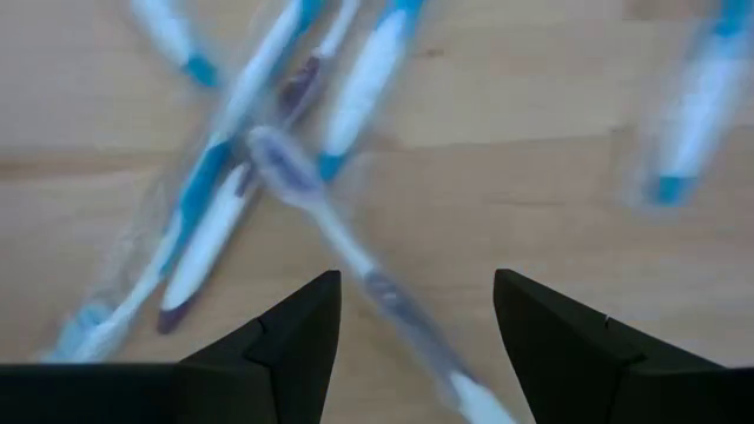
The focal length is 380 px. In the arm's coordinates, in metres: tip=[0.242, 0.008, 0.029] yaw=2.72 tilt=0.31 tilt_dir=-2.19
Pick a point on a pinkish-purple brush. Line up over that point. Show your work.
Pinkish-purple brush: at (352, 254)
Where the gripper would land: (397, 254)
Offset right in the picture: about -0.019 m
Offset up in the picture: about 0.000 m
Picture right, in the arm's axes = (cos(yaw), sin(yaw)) = (cos(2.72), sin(2.72)) = (-0.912, 0.409)
Picture up, in the arm's axes = (-sin(yaw), cos(yaw)) = (-0.409, -0.912)
Move = offset right * picture right + offset up * picture up = -0.019 * (-0.912, 0.409) + 0.000 * (-0.409, -0.912) = (0.017, -0.008) m
Goal = tip + move = (0.242, 0.008) + (0.017, -0.008) = (0.259, 0.000) m
Length of the move = sqrt(0.017^2 + (-0.008)^2) = 0.019 m
Lined up before moving (within 0.02 m)? 0.019 < 0.02, so yes
